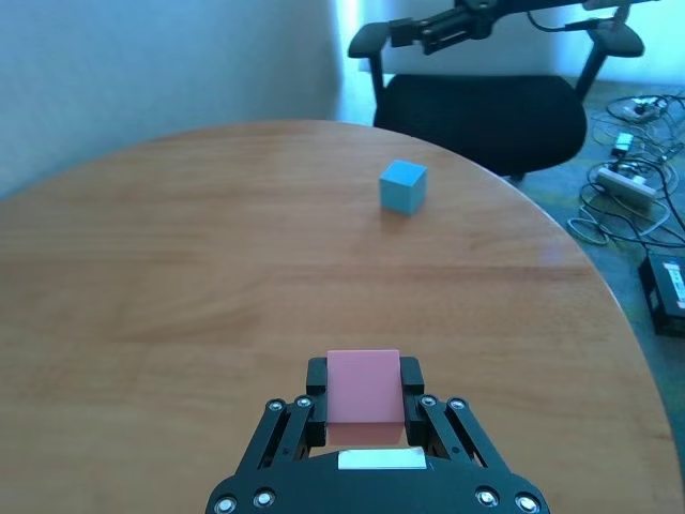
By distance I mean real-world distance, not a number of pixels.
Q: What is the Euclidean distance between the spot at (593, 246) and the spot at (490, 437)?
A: roughly 1292 mm
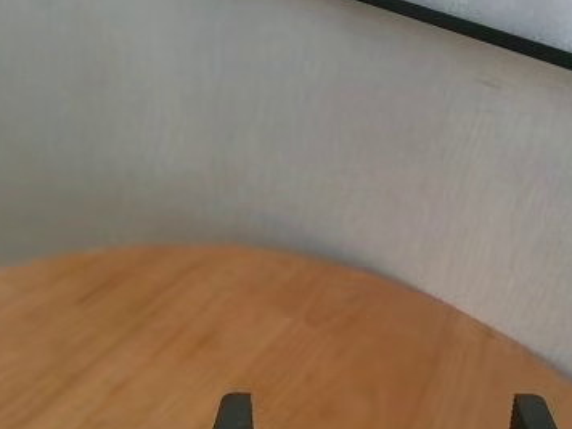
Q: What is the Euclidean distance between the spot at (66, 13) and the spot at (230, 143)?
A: roughly 311 mm
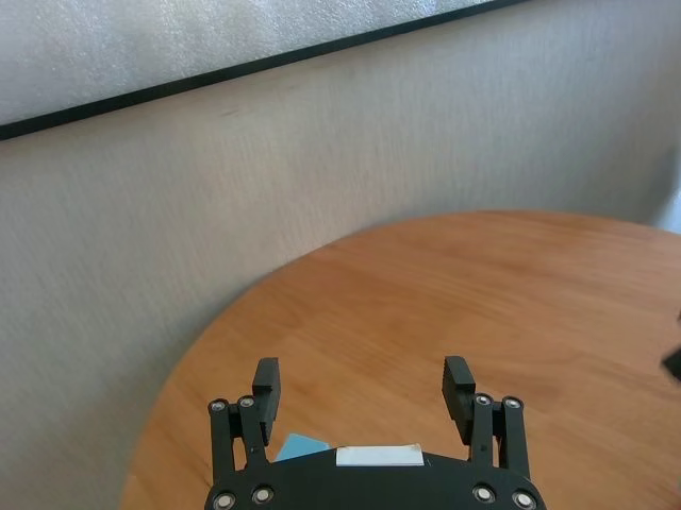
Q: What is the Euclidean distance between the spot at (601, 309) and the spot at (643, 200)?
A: roughly 876 mm
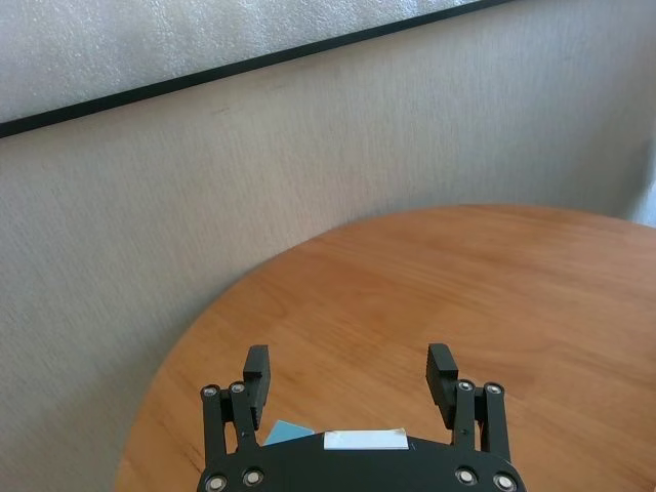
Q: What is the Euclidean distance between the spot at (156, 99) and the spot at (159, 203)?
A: roughly 112 mm
